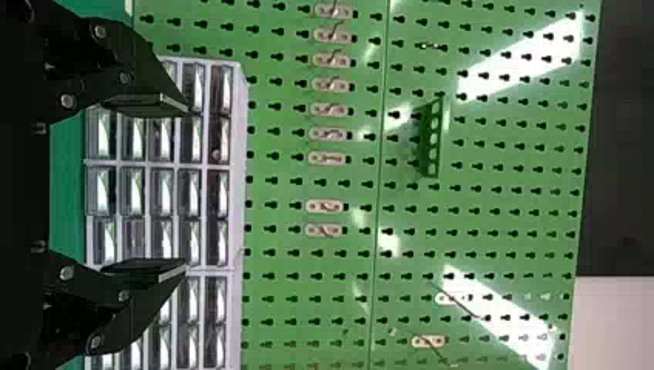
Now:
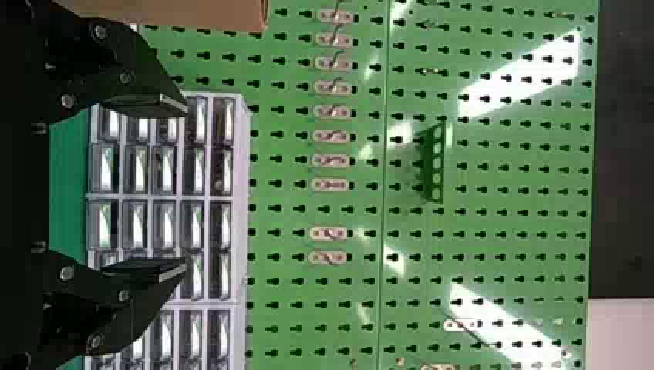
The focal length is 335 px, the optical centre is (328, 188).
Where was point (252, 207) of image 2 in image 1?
[249, 179]
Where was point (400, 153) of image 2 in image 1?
[397, 128]
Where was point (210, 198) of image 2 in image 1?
[208, 166]
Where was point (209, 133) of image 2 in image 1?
[206, 102]
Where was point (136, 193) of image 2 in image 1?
[134, 160]
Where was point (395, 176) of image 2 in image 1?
[392, 151]
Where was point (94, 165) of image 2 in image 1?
[91, 129]
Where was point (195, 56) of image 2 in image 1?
[192, 25]
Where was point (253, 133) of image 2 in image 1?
[251, 105]
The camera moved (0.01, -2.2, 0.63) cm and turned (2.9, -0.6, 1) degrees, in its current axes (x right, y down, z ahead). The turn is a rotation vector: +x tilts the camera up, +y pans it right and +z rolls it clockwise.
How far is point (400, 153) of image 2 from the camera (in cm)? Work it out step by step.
In image 1: (397, 128)
Lens distortion: small
With the camera's turn undone = (397, 128) rotated by (-2.9, 0.6, -1) degrees = (399, 144)
Shift in y = 144 - 153 = -9 px, too small to triangulate
Depth by eye: about 79.0 cm
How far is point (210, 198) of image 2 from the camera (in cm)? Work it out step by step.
In image 1: (208, 166)
Lens distortion: small
With the camera's turn undone = (208, 166) rotated by (-2.9, 0.6, -1) degrees = (212, 185)
Shift in y = 185 - 198 = -13 px
Pixels from centre = 185 - 188 = -3 px
Depth = (focal length * move down - pixels from centre * move ahead) / shift = (335 * (-2.2) - (-3) * 0.63) / (-13) = (-737 - (-1.89)) / (-13) = -735.11 / (-13) = 56.5 cm
